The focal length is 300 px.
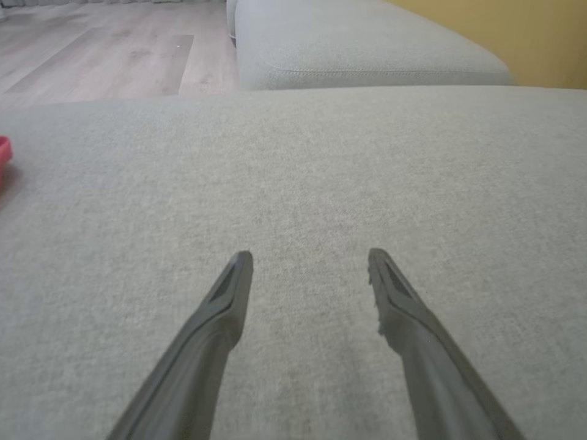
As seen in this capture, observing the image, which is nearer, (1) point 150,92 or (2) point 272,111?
(2) point 272,111

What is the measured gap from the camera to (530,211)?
0.182m

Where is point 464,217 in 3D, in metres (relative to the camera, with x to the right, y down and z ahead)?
(0.104, -0.002, 0.177)

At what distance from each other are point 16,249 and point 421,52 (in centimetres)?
67.9

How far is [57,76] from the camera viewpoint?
1.437 m

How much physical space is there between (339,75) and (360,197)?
0.431m

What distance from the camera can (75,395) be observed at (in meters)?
0.111

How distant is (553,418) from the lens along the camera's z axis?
4.15 inches

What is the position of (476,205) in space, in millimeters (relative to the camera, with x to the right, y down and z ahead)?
(116, -9, 184)

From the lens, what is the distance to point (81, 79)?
1.416 m

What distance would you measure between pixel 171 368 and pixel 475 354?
123mm

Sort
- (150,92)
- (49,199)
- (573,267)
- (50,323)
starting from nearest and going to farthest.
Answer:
(50,323) → (573,267) → (49,199) → (150,92)

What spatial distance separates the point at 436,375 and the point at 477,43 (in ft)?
3.162

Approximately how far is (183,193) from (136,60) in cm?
181.6

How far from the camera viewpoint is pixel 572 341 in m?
0.125

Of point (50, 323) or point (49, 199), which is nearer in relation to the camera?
point (50, 323)

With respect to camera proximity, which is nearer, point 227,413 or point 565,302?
point 227,413

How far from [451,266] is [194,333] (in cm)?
13.3

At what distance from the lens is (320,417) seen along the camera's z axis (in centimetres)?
10.6

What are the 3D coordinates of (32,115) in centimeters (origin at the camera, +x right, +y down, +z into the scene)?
(-25.4, -10.1, 29.5)

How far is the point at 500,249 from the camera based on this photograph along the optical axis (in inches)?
6.28

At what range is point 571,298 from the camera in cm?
13.9

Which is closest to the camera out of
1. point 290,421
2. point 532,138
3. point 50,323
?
point 290,421
